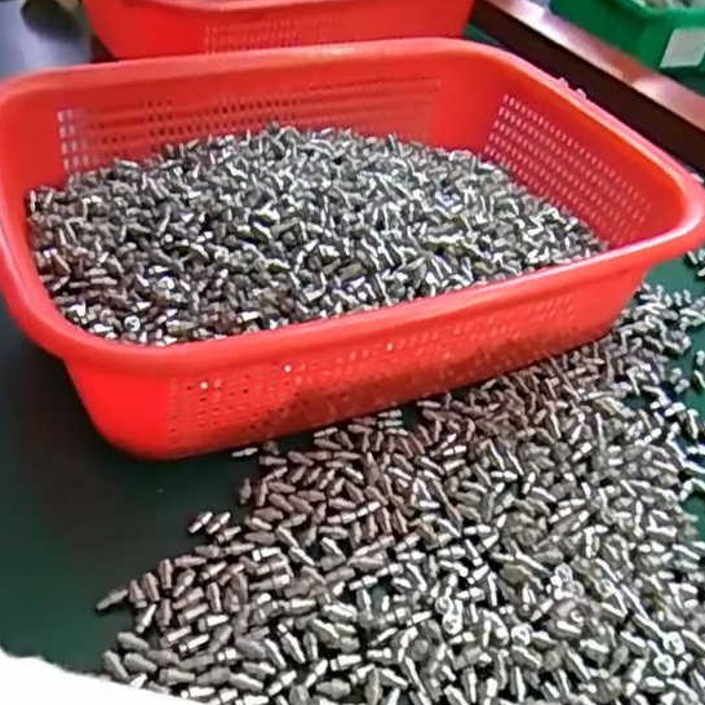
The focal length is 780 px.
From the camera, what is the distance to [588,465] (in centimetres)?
30.6

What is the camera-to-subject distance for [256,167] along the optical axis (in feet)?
1.19

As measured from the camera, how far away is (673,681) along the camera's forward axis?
24.6cm

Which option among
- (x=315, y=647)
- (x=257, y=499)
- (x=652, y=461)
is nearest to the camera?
(x=315, y=647)

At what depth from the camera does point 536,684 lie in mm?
240

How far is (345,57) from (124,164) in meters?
0.13

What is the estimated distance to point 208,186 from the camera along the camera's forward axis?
342 mm

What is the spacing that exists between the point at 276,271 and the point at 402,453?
8.7 centimetres

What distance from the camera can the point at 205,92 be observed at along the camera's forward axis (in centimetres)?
38.5

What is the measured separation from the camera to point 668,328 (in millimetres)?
379

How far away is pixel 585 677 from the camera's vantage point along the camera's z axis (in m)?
0.24

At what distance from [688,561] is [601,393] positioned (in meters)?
0.08

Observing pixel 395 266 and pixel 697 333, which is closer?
pixel 395 266

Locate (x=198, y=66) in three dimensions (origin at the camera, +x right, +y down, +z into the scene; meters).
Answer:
(-0.076, -0.141, 0.376)

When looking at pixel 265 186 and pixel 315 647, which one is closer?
pixel 315 647

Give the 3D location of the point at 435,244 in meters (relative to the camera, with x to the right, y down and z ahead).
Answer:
(0.037, -0.048, 0.348)

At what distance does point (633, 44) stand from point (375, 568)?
1.628 ft

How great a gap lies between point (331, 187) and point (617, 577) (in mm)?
199

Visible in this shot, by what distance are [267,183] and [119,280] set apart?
8.1 cm

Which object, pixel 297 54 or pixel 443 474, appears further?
pixel 297 54

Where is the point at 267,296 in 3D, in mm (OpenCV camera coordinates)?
(-33, -22, 303)

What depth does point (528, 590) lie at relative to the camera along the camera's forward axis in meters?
0.26

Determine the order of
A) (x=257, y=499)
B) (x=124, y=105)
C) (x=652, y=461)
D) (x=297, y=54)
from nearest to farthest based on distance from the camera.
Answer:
(x=257, y=499) → (x=652, y=461) → (x=124, y=105) → (x=297, y=54)
